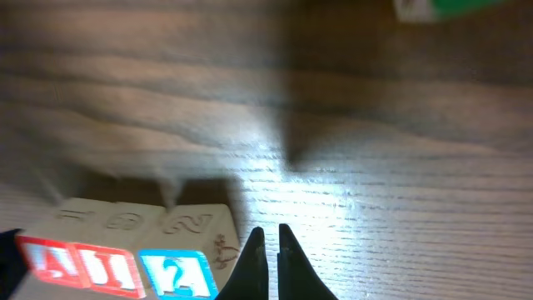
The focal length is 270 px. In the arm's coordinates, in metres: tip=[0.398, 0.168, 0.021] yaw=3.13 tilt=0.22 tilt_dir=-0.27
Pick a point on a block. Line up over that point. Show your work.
Block: at (189, 251)
Spot straight below the gripper: (277, 203)
Gap right in the image: about -0.028 m
Gap up in the image: about -0.007 m
Image right, in the arm's axes = (cos(yaw), sin(yaw)) = (cos(3.13), sin(3.13)) = (-1.000, 0.012)
Image up, in the arm's axes = (-sin(yaw), cos(yaw)) = (-0.012, -1.000)
Move = gap right * image right + gap up * image up = -0.028 * (-1.000, 0.012) + (-0.007) * (-0.012, -1.000) = (0.028, 0.007) m
Target = tip + move = (0.398, 0.168) + (0.028, 0.007) = (0.426, 0.175) m
Length of the move = sqrt(0.028^2 + 0.007^2) = 0.029 m
Lined up already (within 0.02 m)? 0.029 >= 0.02, so no
